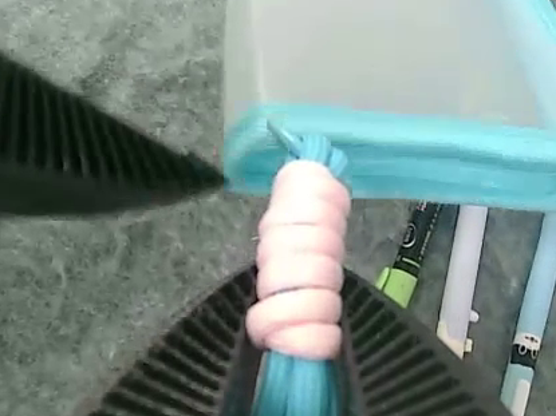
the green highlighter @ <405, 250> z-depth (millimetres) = 254
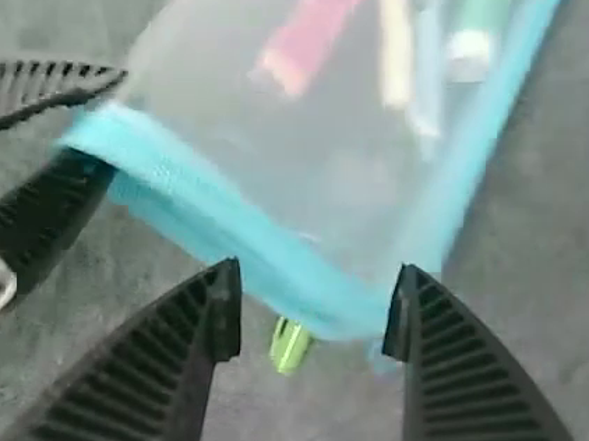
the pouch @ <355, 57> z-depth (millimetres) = 261
